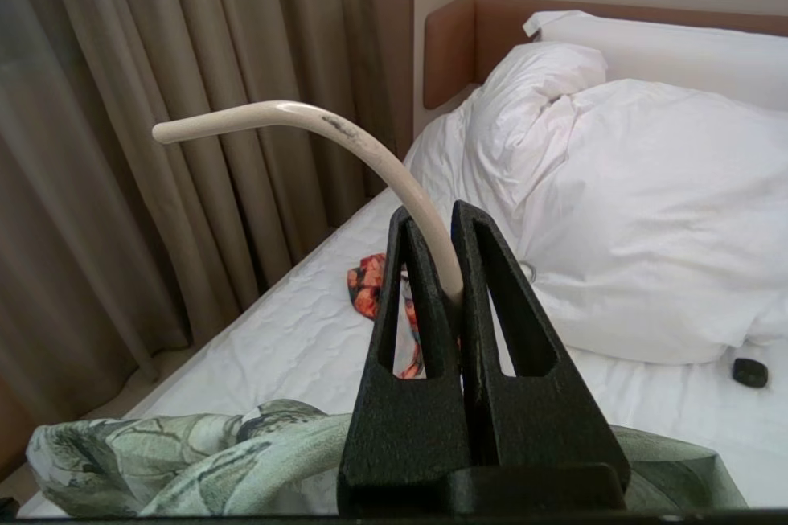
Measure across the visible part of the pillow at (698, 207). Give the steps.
True span: about 53.9 cm
Edge pixels: (672, 86), (729, 346)
Apparent span = sqrt((729 - 672)^2 + (346 - 86)^2) = 266 px
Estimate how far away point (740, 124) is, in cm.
100.6
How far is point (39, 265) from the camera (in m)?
1.532
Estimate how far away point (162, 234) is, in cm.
170.1
